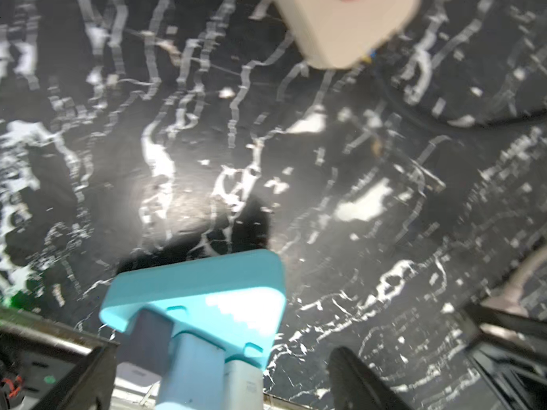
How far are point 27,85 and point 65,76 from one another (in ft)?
0.07

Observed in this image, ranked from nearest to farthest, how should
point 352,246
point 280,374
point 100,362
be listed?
point 100,362 → point 352,246 → point 280,374

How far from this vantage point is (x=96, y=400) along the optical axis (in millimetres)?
66

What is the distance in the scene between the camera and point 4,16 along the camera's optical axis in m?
0.12

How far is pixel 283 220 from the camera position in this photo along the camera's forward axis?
0.20 meters

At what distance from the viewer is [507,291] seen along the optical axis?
267 millimetres

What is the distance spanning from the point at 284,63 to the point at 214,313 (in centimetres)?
14.9

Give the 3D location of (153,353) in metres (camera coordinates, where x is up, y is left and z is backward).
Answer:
(-0.087, 0.075, -0.152)

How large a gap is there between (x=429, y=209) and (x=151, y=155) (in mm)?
203

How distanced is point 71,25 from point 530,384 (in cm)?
30.5

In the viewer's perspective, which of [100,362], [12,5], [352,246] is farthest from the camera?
[352,246]

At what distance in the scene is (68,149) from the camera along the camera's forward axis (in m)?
0.15

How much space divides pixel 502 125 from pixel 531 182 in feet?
0.18

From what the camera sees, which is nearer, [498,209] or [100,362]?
[100,362]

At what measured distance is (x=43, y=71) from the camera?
12.8 cm

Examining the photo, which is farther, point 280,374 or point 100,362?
point 280,374

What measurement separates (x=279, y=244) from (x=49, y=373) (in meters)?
0.24

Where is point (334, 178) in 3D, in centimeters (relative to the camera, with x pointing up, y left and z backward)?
(1.7, -4.0, -19.5)

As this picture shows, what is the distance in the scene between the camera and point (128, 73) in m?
0.14

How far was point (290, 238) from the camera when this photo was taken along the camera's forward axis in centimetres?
21.0

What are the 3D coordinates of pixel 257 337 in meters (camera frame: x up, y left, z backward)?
(-0.087, 0.012, -0.187)

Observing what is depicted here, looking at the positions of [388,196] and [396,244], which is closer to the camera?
[388,196]

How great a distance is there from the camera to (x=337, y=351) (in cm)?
9.7
